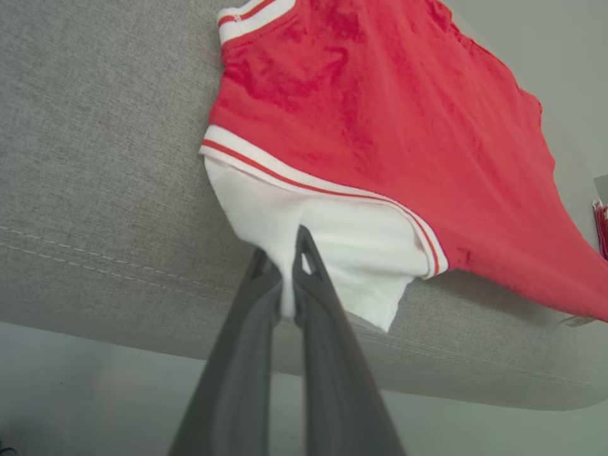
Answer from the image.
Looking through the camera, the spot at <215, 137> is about 164 mm away.
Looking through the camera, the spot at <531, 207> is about 336 mm away.
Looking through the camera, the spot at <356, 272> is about 158 mm away.
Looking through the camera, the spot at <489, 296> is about 295 mm away.
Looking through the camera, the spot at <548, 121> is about 506 mm away.
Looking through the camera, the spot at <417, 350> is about 260 mm away.
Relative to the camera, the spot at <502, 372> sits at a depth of 328 mm.
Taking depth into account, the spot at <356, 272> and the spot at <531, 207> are 280 mm apart.
